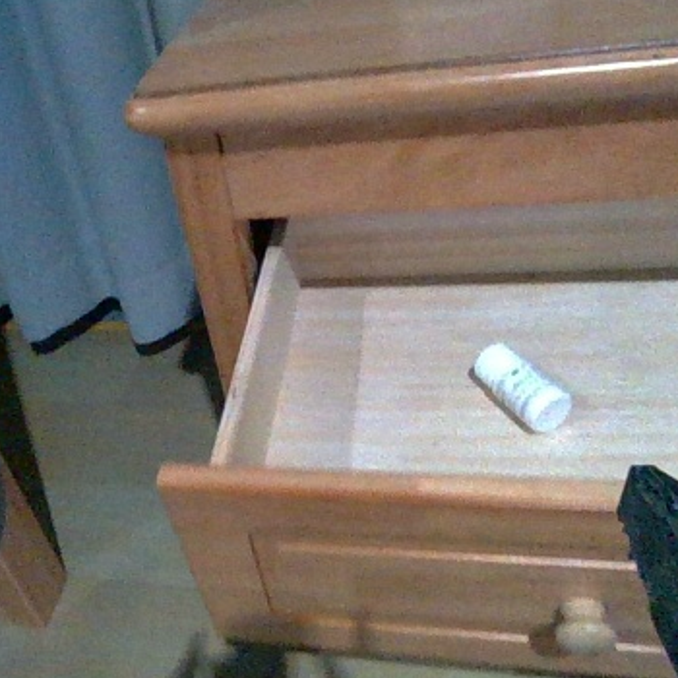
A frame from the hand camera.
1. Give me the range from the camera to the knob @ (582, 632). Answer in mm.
Its depth is about 326 mm.
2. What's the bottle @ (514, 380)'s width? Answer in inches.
Roughly 1.1 in.
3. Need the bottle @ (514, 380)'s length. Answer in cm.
Approximately 6.2 cm.
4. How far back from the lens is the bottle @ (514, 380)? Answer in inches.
17.8 in.
